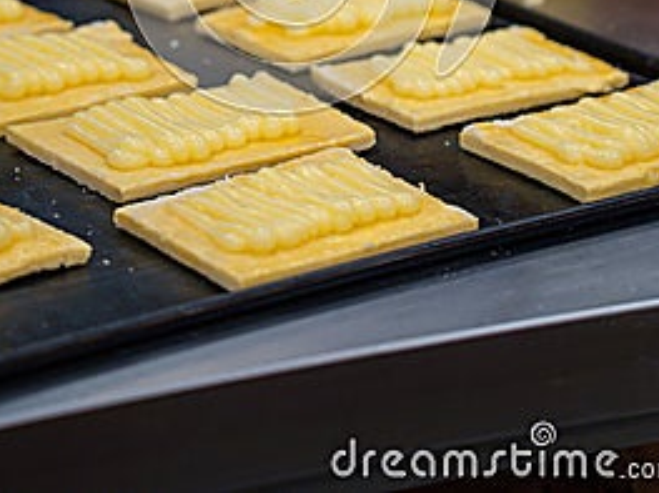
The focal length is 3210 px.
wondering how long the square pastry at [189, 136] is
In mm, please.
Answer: 142 millimetres
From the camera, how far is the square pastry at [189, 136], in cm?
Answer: 125.6 centimetres
